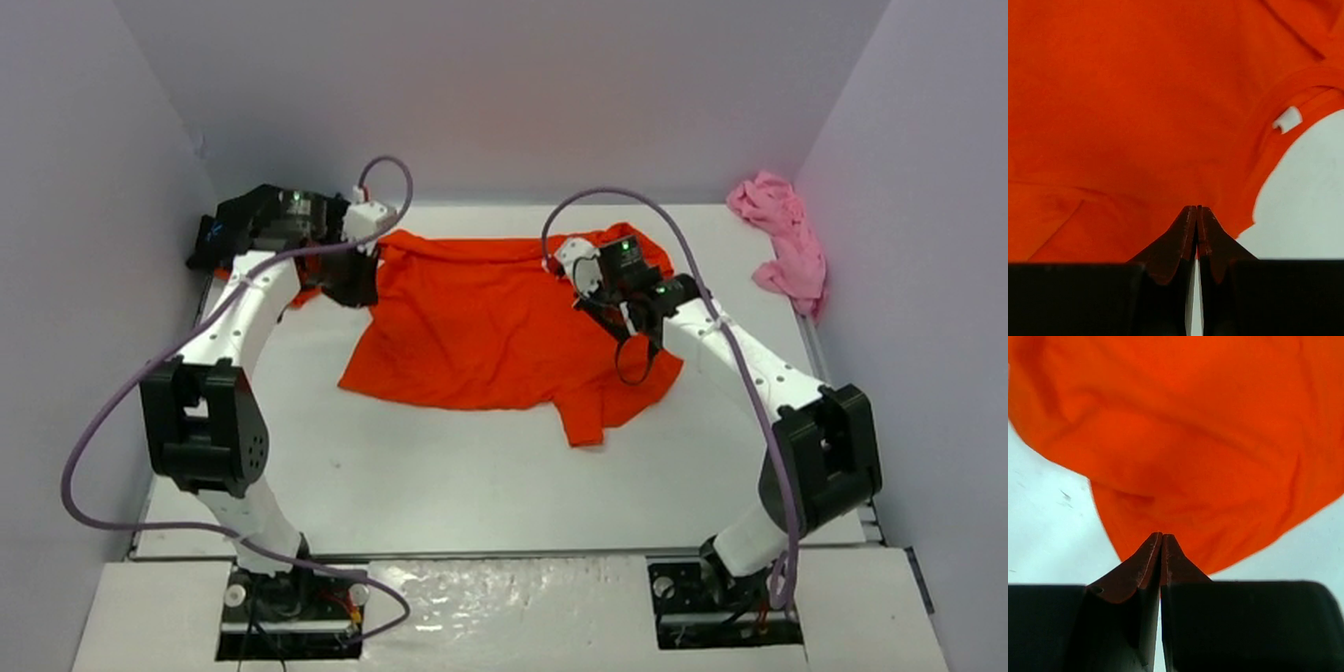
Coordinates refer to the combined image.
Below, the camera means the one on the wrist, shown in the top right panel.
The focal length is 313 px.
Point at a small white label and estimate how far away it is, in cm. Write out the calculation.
Position in the image: (1286, 119)
Opposite edges: (1279, 128), (1298, 112)
Size in the image = √((1298 − 1279)² + (128 − 112)²) = 25 px
True size ≈ 2.6 cm
Depth = focal length × true size / size in the image = 313 × 2.6 / 25 = 32.6 cm
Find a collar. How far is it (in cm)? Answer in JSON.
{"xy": [1293, 92], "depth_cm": 30.7}
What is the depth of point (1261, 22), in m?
0.272
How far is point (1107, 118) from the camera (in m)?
0.246
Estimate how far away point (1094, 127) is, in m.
0.245
